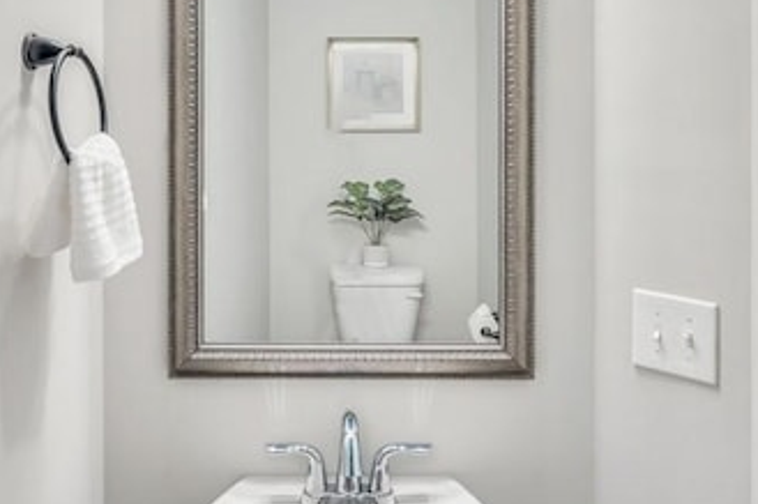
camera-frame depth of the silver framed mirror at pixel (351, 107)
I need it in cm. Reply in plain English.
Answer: Looking through the camera, the silver framed mirror at pixel (351, 107) is about 165.8 cm away.
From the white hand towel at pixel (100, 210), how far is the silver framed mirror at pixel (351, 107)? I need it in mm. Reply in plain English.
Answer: The distance from the white hand towel at pixel (100, 210) to the silver framed mirror at pixel (351, 107) is 487 mm.
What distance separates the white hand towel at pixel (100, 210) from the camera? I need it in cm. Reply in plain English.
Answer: The white hand towel at pixel (100, 210) appears at a camera distance of 127.3 cm.
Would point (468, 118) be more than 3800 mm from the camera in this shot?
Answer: No
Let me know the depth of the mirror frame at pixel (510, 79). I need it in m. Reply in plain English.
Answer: The z-distance from the camera to the mirror frame at pixel (510, 79) is 1.629 m.
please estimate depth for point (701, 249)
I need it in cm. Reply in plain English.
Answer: Measured from the camera, point (701, 249) is 144.1 cm away.
